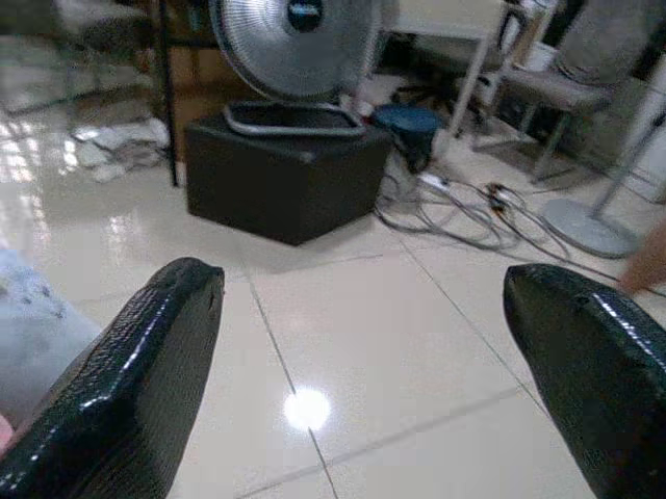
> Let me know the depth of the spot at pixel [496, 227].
About 150 cm.
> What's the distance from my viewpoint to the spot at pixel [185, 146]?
About 114 cm.
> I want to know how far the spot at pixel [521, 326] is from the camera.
About 10 cm.
